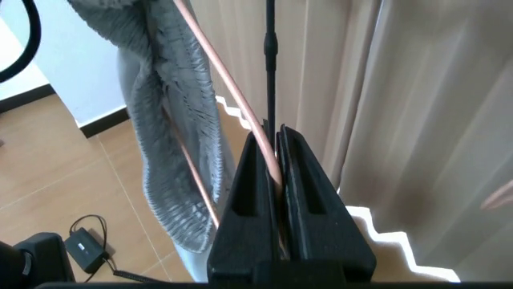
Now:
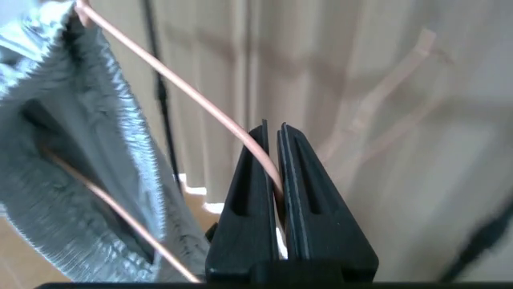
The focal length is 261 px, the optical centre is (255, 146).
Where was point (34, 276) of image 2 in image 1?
[143, 204]
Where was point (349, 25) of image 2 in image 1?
out of view
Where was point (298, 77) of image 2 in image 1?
[445, 31]
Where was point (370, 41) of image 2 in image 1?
out of view
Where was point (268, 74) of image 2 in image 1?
[400, 26]
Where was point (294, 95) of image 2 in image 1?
[431, 56]
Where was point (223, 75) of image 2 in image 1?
[338, 27]
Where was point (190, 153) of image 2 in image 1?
[283, 114]
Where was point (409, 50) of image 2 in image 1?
out of view
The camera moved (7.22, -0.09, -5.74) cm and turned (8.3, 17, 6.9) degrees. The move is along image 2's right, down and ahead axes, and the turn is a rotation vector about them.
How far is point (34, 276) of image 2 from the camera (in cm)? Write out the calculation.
In image 1: (143, 204)
Lens distortion: small
Corrected for the turn = (143, 204) rotated by (-8.3, -17, -6.9) degrees = (37, 285)
Parallax in y = 285 - 276 = 9 px, too small to triangulate
Estimated depth ≈ 108.5 cm
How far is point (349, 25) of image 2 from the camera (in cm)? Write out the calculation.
In image 1: out of view, so can't triangulate
Estimated depth ≈ 56.8 cm
